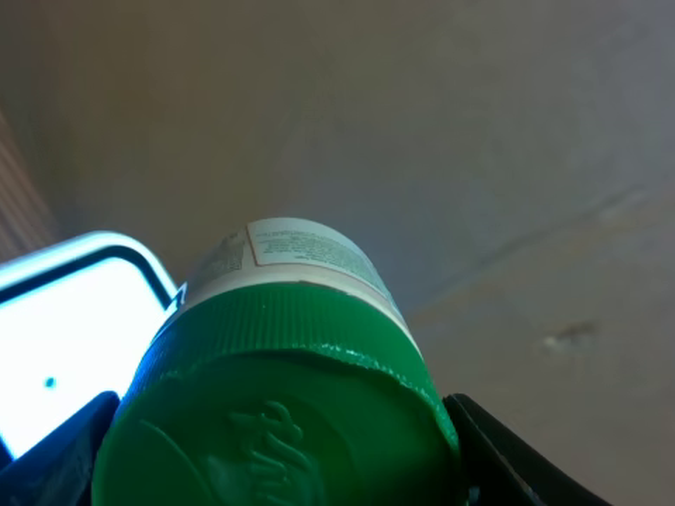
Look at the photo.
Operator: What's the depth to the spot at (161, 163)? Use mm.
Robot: about 264 millimeters
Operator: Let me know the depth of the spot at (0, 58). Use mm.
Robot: about 298 millimeters
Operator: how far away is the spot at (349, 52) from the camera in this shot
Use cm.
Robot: about 22.4 centimeters
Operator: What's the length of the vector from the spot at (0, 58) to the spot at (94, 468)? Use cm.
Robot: about 34.7 centimeters
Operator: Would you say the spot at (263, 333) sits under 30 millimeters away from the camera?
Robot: no
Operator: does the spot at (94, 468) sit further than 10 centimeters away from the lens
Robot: no
